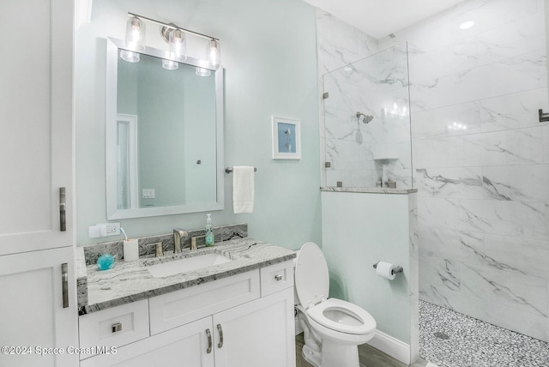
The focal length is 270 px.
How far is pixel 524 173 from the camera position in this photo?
223 centimetres

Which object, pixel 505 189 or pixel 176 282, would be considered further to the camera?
pixel 505 189

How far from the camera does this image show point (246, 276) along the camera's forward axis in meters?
1.42

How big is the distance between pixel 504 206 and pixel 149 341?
2.82 meters

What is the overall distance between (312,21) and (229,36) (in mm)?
966

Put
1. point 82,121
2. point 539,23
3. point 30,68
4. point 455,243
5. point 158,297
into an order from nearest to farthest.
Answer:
point 30,68 → point 158,297 → point 82,121 → point 539,23 → point 455,243

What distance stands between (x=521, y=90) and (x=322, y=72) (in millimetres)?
1648

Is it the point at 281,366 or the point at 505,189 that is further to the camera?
the point at 505,189

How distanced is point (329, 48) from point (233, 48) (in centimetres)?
110

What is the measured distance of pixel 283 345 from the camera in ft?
5.21

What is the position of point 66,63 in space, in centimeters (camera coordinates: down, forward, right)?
(-41, 94, -72)

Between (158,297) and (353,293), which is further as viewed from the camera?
(353,293)

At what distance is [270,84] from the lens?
2.21 metres

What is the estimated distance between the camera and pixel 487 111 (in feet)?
7.98

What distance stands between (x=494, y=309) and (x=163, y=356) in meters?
2.73

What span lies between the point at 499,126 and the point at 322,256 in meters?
1.92

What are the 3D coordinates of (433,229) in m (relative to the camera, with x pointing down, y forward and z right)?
(0.48, 2.84, 1.66)

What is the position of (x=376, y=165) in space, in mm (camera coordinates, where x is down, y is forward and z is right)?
(-156, 2311, 862)

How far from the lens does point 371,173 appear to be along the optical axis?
2312 millimetres

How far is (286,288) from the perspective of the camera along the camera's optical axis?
1604mm

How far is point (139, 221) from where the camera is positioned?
63.5 inches

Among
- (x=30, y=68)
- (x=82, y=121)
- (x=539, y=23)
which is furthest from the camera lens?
(x=539, y=23)

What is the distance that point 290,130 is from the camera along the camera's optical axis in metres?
2.32
